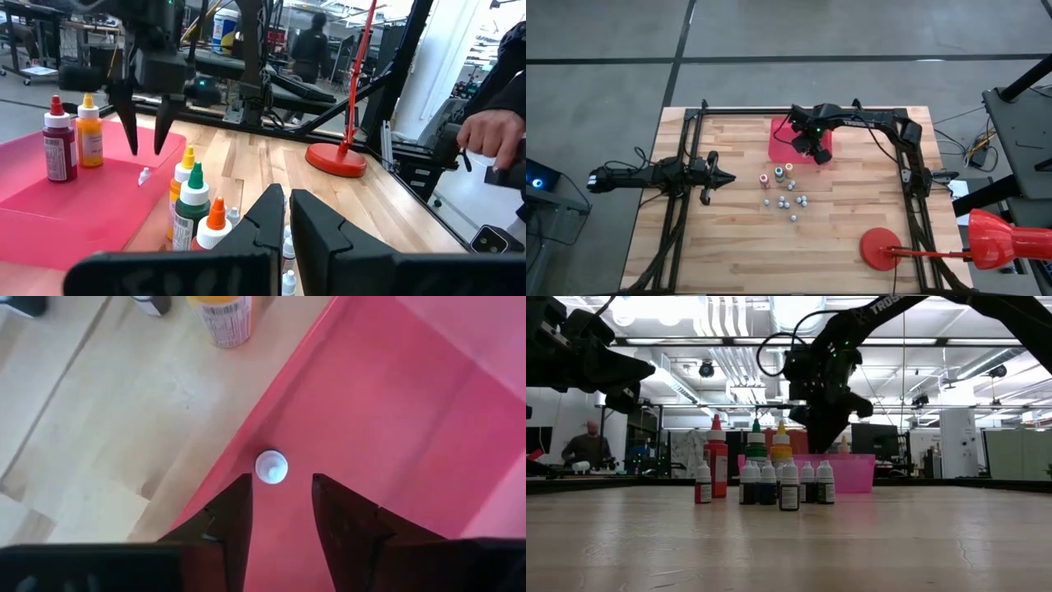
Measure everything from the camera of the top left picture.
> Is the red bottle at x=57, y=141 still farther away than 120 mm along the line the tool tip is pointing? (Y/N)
Y
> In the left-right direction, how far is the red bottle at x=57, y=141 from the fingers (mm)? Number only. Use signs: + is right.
-304
